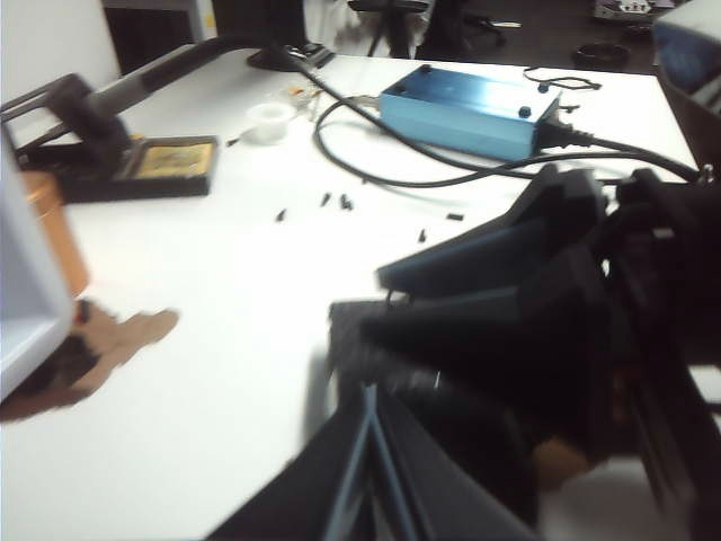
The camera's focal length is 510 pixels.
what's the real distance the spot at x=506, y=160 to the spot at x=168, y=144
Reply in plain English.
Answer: approx 0.281 m
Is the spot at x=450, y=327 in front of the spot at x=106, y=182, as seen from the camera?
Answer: Yes
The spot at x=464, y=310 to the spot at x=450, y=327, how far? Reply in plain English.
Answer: 0.007 m
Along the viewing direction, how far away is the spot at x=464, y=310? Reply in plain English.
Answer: Its depth is about 0.155 m.
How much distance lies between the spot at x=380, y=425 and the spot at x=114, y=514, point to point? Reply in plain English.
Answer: About 0.177 m, straight-line.
